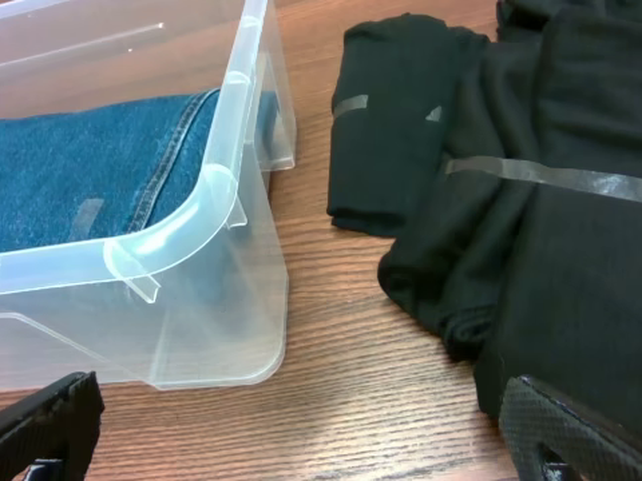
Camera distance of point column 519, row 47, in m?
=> 0.287 m
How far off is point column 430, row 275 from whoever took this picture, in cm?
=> 22.0 cm
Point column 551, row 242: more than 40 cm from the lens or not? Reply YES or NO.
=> NO
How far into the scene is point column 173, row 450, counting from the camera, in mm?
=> 214 mm
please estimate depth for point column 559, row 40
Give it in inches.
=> 10.2 in
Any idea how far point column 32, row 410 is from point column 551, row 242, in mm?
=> 193 mm
